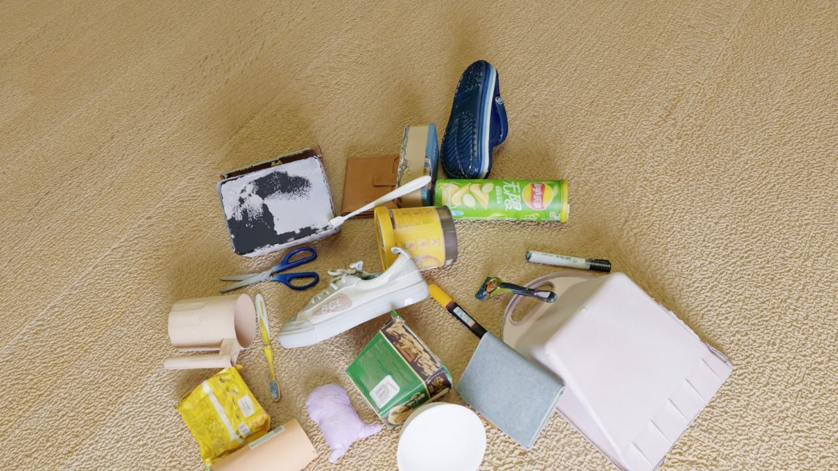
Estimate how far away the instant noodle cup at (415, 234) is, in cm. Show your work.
Edge pixels: (376, 239), (457, 240)
True size parallel to the image plane: about 12.7 cm
Apparent size = sqrt((457 - 376)^2 + (240 - 239)^2) = 81 px
Focal length: about 600 px
Distance from the camera = focal length * true size / apparent size = 600 * 12.7 / 81 = 94.1 cm
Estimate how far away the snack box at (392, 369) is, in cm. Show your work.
Edge pixels: (380, 329), (441, 396)
True size parallel to the image plane: about 12.3 cm
Apparent size = sqrt((441 - 380)^2 + (396 - 329)^2) = 91 px
Distance from the camera = focal length * true size / apparent size = 600 * 12.3 / 91 = 81.1 cm
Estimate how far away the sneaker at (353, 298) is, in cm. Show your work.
Edge pixels: (278, 340), (418, 268)
True size parallel to the image plane: about 22.7 cm
Apparent size = sqrt((418 - 278)^2 + (340 - 268)^2) = 157 px
Distance from the camera = focal length * true size / apparent size = 600 * 22.7 / 157 = 86.8 cm
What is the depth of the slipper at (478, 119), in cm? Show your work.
Edge pixels: (489, 63), (458, 179)
True size parallel to the image plane: about 21.9 cm
Apparent size = sqrt((489 - 458)^2 + (179 - 63)^2) = 120 px
Distance from the camera = focal length * true size / apparent size = 600 * 21.9 / 120 = 109.5 cm
